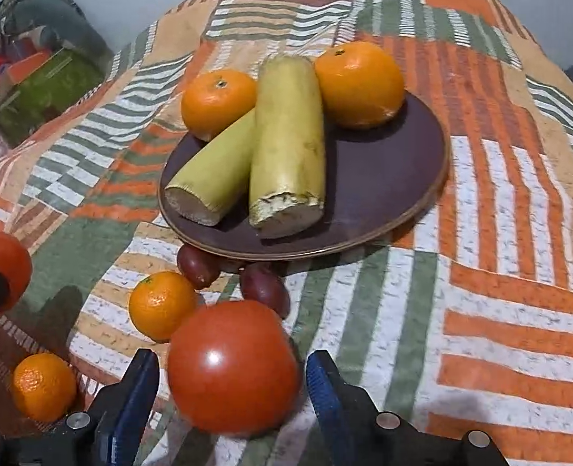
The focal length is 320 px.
[request] More than 6.8 centimetres between the camera and the round brown plate located at [409, 204]?
[reply] Yes
[request] Is the camera closer to the point at [341, 378] than to the point at [359, 165]?
[reply] Yes
[request] More than 5.8 centimetres between the camera and the point at [161, 288]?
[reply] Yes
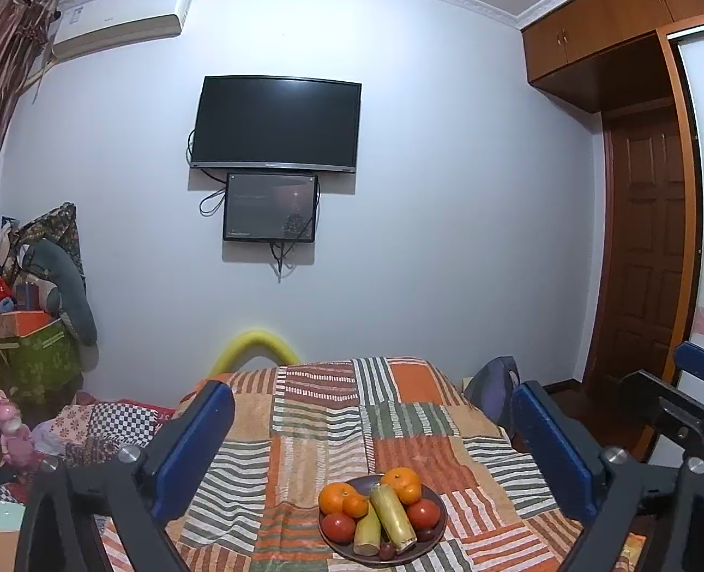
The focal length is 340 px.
[request] More than 60 centimetres between the camera and the point at [381, 43]?
[reply] Yes
[request] Is the camera closer to the point at [195, 133] than to the striped patchwork blanket located at [319, 427]?
[reply] No
[request] More than 60 centimetres between the camera and the wooden door located at [646, 263]?
[reply] Yes
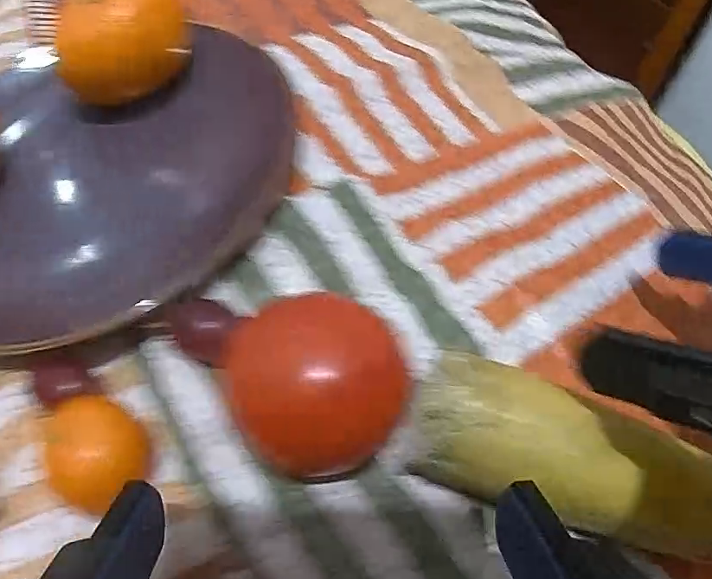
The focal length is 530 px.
[request] More than 20 centimetres between the camera and the tomato located at [316, 384]?
[reply] No
[request] Is the camera closer to the point at [445, 52] than to the point at [638, 22]?
[reply] Yes
[request] More than 10 centimetres between the camera and the point at [279, 80]?
[reply] Yes
